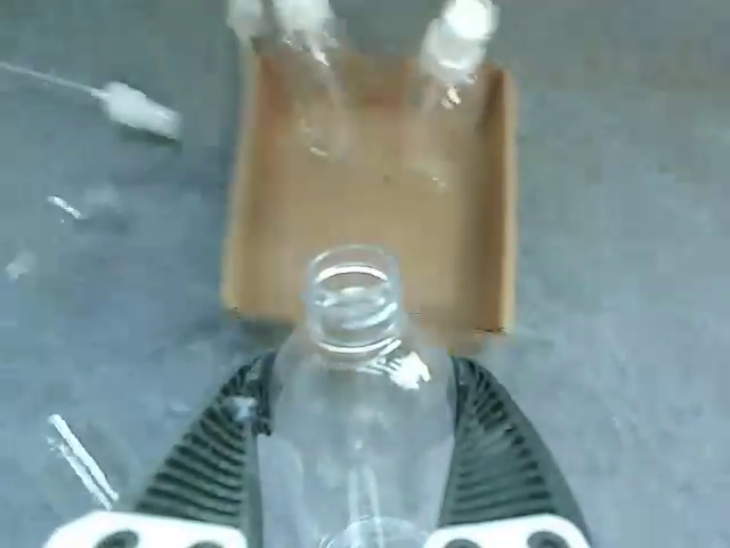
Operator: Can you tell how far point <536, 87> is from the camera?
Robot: 0.338 m
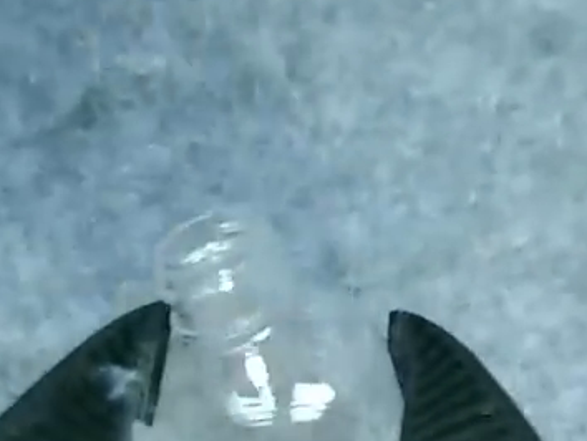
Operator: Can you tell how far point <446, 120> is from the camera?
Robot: 0.130 m
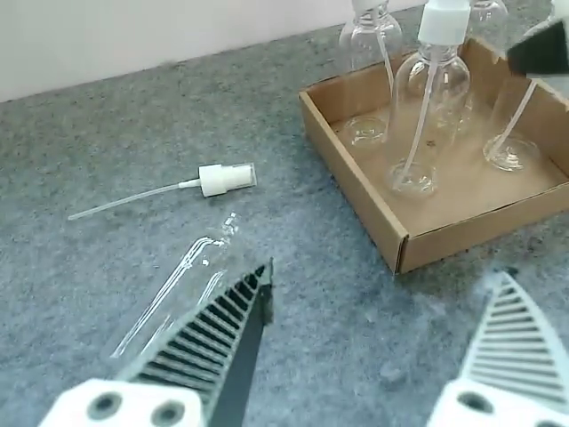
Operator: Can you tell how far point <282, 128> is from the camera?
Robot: 0.341 m
